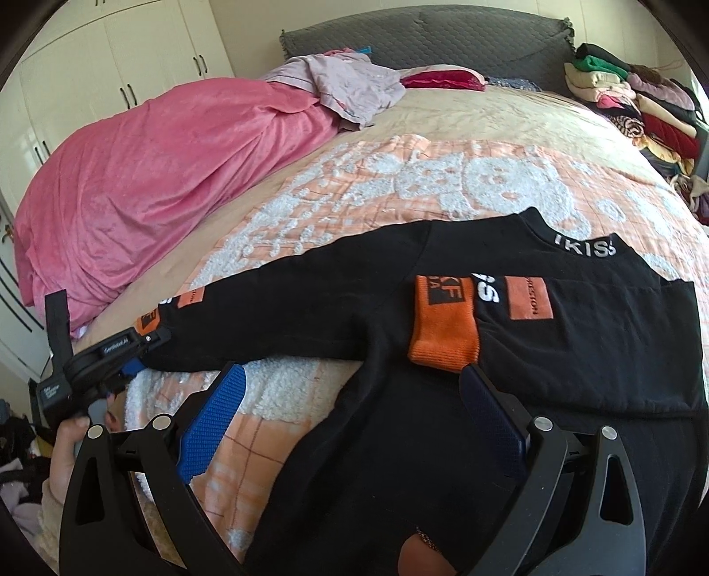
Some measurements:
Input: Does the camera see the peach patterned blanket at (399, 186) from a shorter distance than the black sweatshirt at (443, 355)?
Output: Nope.
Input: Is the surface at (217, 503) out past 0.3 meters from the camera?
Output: Nope.
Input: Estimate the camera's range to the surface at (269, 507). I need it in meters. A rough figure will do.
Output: 0.13 meters from the camera.
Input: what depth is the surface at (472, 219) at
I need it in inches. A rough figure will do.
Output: Looks like 12 inches.
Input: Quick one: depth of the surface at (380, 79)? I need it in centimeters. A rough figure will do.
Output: Close to 107 centimeters.
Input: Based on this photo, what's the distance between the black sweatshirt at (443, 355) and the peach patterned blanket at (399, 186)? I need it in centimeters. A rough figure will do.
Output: 29 centimeters
